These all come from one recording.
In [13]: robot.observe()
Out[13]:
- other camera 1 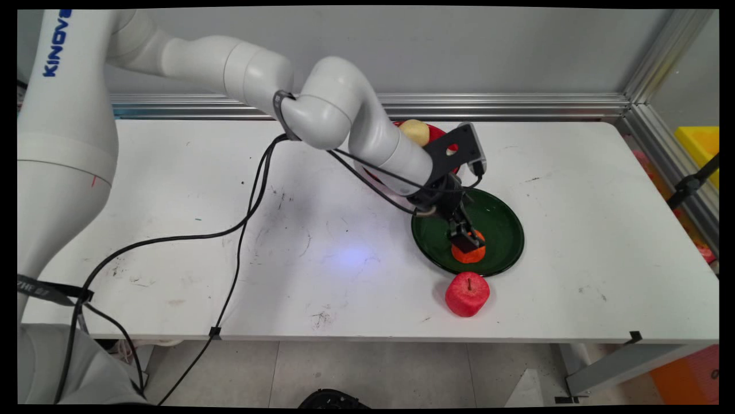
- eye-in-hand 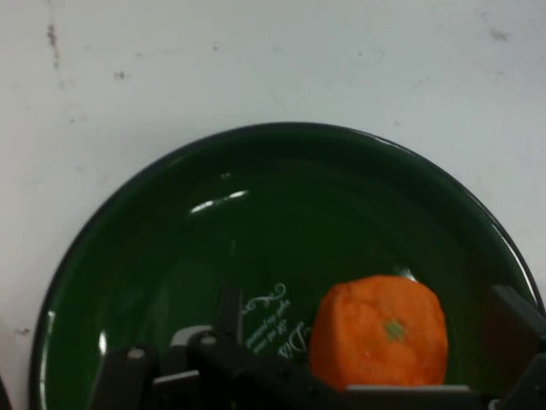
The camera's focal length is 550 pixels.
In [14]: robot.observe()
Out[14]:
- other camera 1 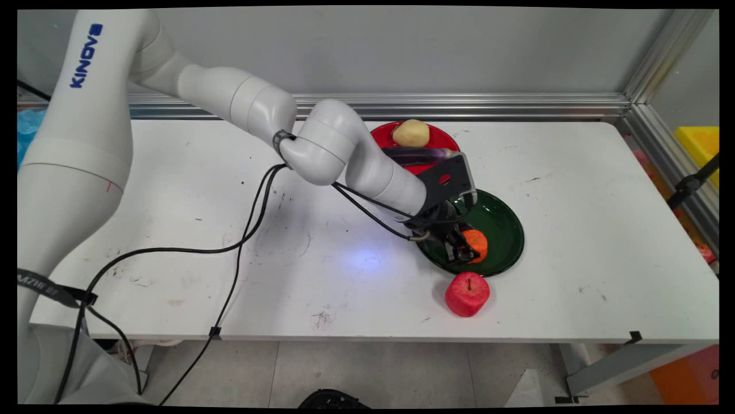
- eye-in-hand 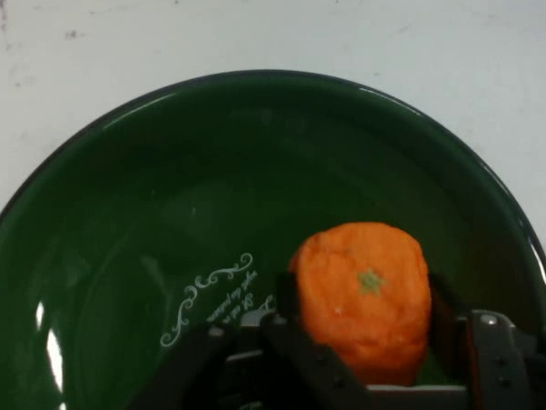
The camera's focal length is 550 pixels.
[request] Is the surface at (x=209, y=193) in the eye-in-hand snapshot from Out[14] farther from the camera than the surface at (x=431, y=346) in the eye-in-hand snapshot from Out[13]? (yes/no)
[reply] Yes
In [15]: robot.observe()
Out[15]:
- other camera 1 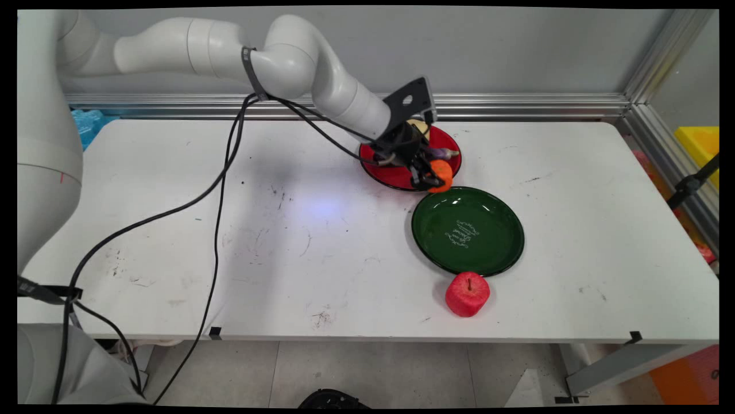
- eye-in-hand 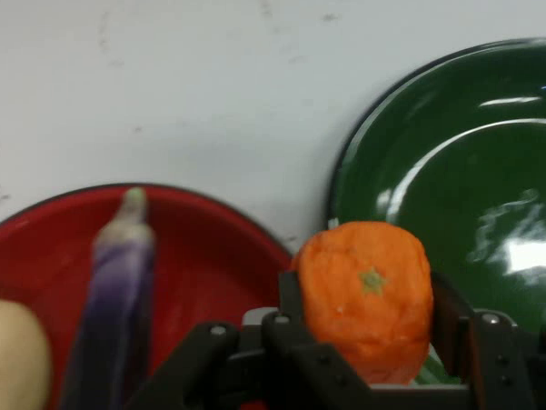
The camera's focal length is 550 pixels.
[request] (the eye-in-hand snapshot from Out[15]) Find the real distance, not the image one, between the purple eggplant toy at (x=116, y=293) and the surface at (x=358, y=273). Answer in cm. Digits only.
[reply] 14.5
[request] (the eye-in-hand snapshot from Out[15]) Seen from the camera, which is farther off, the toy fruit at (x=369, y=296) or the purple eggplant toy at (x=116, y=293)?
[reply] purple eggplant toy
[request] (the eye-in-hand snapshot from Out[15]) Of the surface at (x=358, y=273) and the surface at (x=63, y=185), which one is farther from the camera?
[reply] surface at (x=63, y=185)
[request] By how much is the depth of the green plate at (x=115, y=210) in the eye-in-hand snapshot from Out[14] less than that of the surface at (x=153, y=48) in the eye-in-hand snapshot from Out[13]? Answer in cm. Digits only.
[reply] 10.3
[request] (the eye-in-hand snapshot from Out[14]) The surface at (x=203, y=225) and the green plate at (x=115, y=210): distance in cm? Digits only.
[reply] 3.9
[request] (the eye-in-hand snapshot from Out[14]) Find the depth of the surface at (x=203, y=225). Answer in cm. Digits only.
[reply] 24.3
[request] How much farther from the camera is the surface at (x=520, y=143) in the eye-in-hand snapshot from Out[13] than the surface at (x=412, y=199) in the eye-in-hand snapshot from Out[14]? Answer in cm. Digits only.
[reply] 6.8
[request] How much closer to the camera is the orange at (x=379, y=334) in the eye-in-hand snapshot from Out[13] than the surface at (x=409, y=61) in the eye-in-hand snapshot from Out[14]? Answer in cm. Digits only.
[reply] 6.2
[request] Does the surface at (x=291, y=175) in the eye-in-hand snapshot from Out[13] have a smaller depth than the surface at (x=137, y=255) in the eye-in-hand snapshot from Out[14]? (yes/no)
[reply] No
